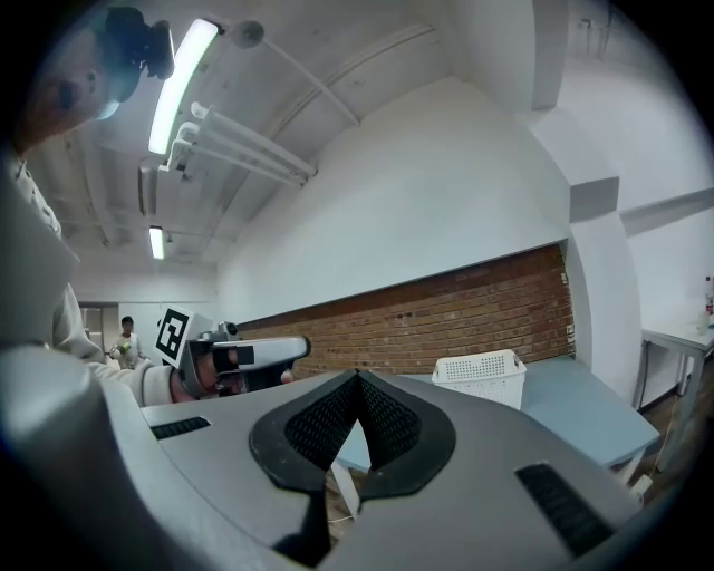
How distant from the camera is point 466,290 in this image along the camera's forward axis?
964 millimetres

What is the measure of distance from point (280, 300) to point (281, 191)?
1.419 metres

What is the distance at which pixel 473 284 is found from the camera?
94.1 cm

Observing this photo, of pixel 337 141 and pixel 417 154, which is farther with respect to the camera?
pixel 337 141

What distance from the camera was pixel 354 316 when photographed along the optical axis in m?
1.428

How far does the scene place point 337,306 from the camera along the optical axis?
1530 mm

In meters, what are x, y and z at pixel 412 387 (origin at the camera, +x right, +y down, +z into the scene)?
(0.030, 0.055, 0.083)

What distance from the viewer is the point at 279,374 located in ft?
0.569

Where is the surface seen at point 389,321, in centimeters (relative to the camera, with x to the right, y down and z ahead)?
(24.6, 26.1, 125.1)

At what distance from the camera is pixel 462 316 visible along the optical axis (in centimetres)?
97.3

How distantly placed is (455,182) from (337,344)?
62.23 inches

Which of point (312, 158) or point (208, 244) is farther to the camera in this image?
point (208, 244)

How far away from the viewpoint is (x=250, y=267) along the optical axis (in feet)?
7.506

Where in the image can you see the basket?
(483, 375)

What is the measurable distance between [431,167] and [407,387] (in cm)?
132.1

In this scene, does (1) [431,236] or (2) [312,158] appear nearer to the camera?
(1) [431,236]

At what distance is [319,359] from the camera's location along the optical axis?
5.409 feet

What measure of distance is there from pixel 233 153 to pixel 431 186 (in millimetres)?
1894
